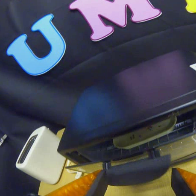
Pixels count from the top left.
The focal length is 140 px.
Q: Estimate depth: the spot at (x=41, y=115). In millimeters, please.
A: 814 mm, roughly.
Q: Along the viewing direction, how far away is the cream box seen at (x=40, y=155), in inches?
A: Somewhere near 16.1 in.
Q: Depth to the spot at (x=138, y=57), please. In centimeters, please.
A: Its depth is about 63.9 cm.
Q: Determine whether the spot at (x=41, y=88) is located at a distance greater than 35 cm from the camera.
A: yes
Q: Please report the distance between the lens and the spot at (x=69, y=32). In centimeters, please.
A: Its depth is about 60.3 cm.
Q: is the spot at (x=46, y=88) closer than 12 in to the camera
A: no
